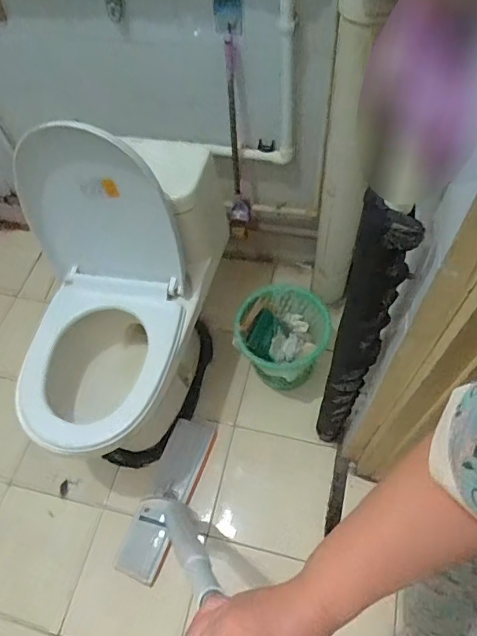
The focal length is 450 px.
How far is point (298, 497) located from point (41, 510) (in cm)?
72.5

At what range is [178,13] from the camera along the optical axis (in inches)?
38.04

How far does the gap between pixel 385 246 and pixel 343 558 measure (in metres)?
0.325

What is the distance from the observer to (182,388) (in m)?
1.383

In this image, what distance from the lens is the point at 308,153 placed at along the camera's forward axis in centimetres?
132.0

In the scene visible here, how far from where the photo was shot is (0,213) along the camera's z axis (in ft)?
5.898

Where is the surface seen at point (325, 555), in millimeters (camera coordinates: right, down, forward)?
(70, 191, 362)

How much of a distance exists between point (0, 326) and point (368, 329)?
142.7cm

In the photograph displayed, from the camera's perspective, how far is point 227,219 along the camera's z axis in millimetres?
1387

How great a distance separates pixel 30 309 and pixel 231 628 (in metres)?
1.569

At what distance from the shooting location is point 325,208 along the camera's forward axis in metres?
1.229

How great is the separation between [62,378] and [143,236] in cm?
47.1

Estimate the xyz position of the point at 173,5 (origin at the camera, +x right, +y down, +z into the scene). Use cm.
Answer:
(-13.6, -65.7, 95.2)

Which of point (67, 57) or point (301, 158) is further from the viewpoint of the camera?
point (301, 158)

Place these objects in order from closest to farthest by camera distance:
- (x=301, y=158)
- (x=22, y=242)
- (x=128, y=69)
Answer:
(x=128, y=69)
(x=301, y=158)
(x=22, y=242)

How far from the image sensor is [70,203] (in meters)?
1.000

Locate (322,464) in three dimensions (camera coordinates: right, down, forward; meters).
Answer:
(0.230, 0.402, 1.230)

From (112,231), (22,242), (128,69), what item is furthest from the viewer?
(22,242)

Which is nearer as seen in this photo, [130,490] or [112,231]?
[112,231]

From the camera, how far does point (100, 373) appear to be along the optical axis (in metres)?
1.270

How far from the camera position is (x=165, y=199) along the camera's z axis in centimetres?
92.6

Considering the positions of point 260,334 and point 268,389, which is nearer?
point 260,334

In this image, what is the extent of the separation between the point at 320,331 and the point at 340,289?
0.159m
